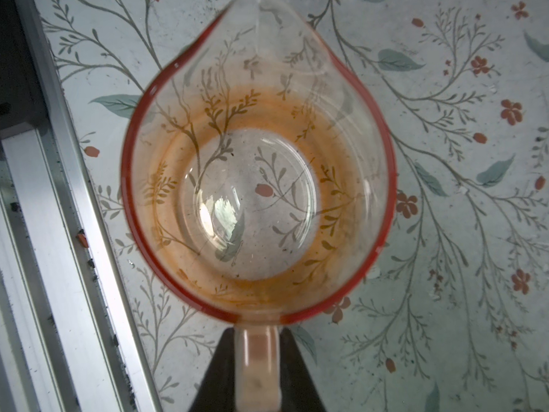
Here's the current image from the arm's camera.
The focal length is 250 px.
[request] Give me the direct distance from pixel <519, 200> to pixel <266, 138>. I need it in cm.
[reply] 17.3 centimeters
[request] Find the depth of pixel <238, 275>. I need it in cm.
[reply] 14.8 centimeters
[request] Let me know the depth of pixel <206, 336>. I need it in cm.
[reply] 14.9 centimeters
